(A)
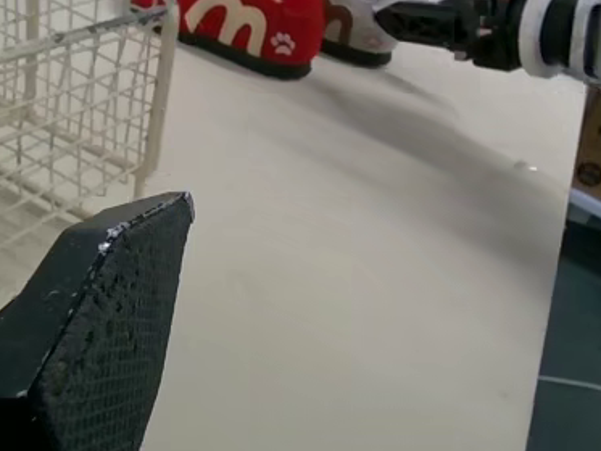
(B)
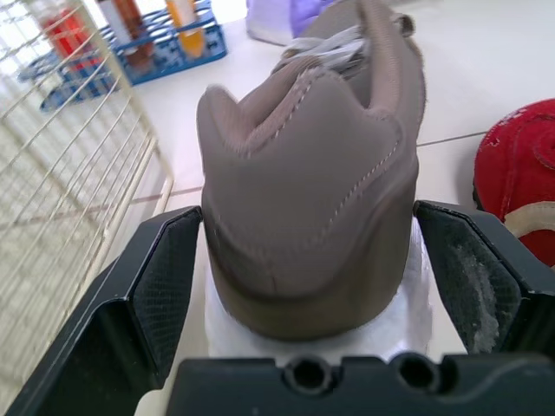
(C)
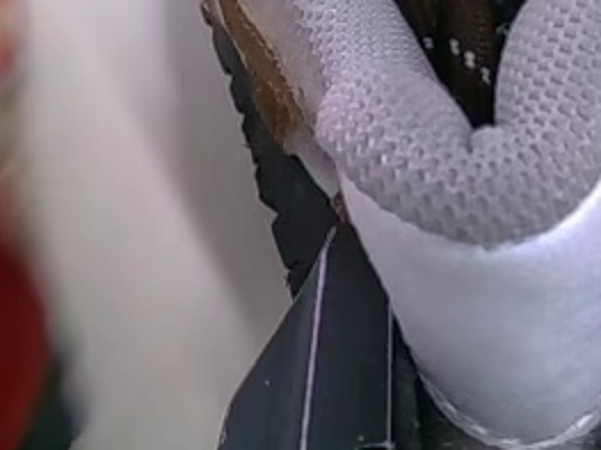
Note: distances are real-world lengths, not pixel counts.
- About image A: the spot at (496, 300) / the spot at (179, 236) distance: 25.7 cm
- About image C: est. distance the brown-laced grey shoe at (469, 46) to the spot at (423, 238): 2.2 cm
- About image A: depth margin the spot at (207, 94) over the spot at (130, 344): 33.9 cm
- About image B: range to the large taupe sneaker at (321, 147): 7.8 cm
